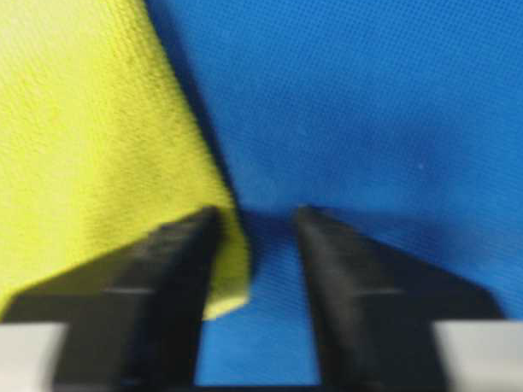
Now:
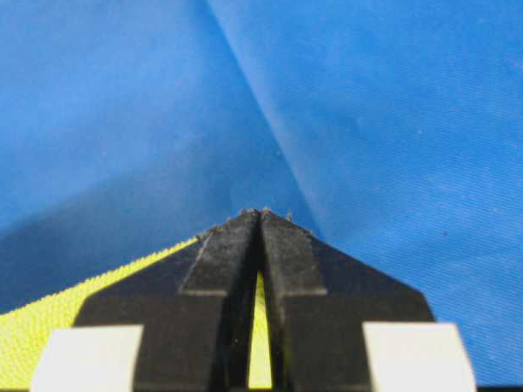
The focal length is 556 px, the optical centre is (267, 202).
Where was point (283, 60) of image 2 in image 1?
out of view
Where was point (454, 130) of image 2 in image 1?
out of view
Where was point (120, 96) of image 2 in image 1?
out of view
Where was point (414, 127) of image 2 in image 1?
out of view
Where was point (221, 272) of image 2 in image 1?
on the gripper
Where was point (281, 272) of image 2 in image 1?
on the gripper
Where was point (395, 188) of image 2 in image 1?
out of view
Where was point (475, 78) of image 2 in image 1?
out of view
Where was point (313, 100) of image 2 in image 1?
out of view
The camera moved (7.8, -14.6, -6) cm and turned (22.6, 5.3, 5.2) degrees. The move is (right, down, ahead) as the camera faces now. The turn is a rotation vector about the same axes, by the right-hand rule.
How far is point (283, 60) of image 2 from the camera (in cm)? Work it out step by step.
Same point in image 1: out of view, so can't triangulate
Estimated depth ≈ 26.8 cm
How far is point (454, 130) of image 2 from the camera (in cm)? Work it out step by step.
Same point in image 1: out of view, so can't triangulate
Estimated depth ≈ 25.9 cm
